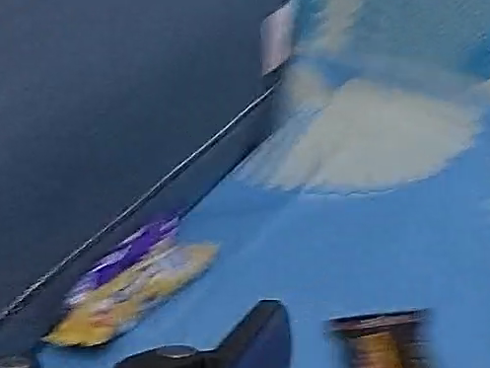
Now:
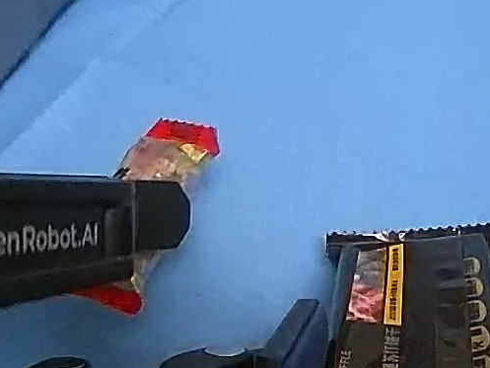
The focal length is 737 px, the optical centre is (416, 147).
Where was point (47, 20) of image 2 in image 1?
out of view
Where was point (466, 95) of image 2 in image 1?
out of view
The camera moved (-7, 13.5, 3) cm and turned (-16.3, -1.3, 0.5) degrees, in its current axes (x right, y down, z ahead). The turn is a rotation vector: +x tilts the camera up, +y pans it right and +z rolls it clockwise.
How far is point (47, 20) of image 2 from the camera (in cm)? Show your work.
In image 1: out of view, so can't triangulate
Depth by eye ≈ 32.0 cm
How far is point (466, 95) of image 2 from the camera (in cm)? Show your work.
In image 1: out of view, so can't triangulate
Depth by eye ≈ 29.3 cm
